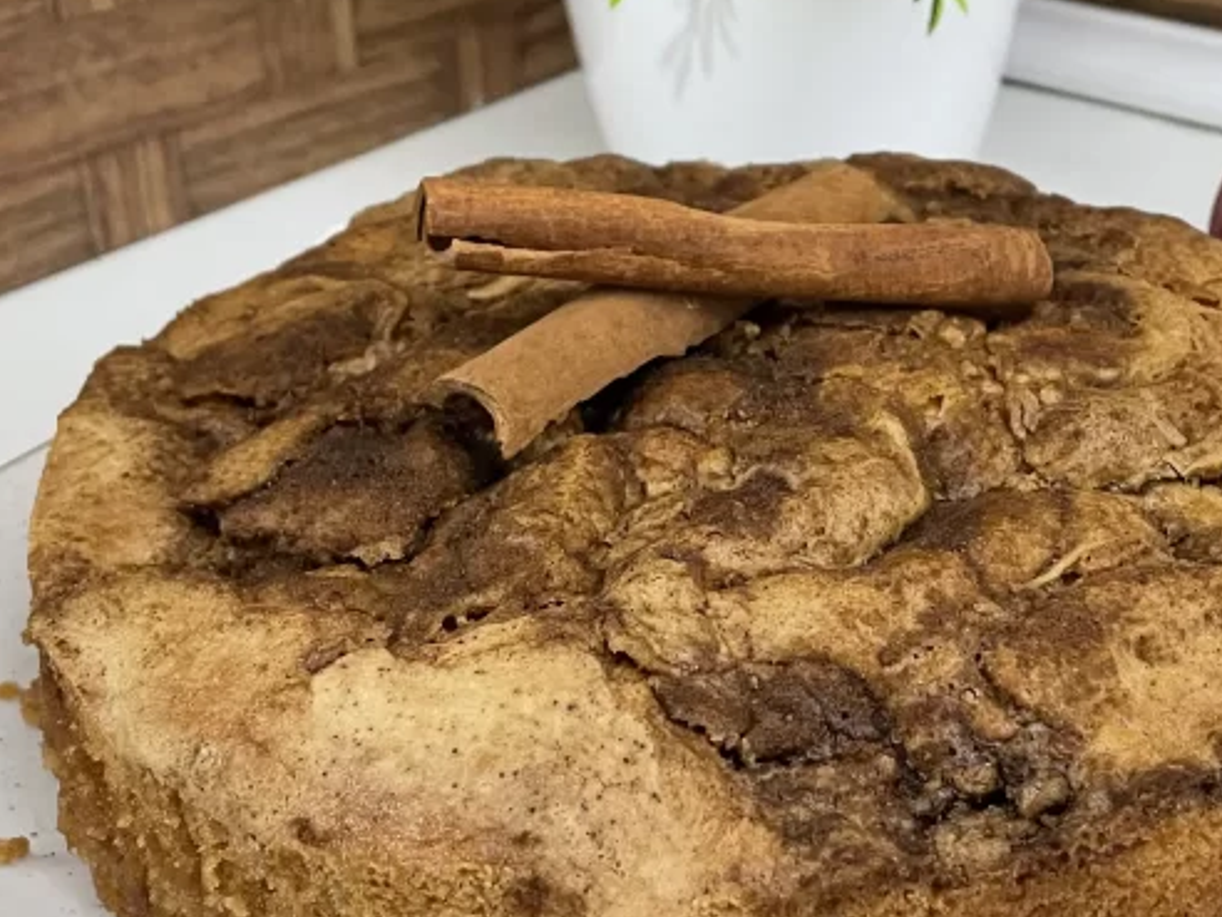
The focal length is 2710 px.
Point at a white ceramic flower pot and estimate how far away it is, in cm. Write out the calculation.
Position in the image: (788, 23)
Edges: (570, 18), (1007, 28)
Size in pixels = sqrt((1007 - 570)^2 + (28 - 18)^2) = 437 px
True size: about 8.6 cm
Distance from the camera = focal length * true size / size in pixels = 2710 * 8.6 / 437 = 53.3 cm
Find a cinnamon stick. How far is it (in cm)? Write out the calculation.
Position in the image: (731, 247)
Edges: (420, 222), (1051, 277)
Size in pixels = sqrt((1051 - 420)^2 + (277 - 222)^2) = 633 px
True size: about 9.1 cm
Distance from the camera = focal length * true size / size in pixels = 2710 * 9.1 / 633 = 39.0 cm
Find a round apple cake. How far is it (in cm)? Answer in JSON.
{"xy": [743, 677], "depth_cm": 32.9}
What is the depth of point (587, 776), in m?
0.319
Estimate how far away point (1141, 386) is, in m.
0.384
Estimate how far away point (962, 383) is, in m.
0.378
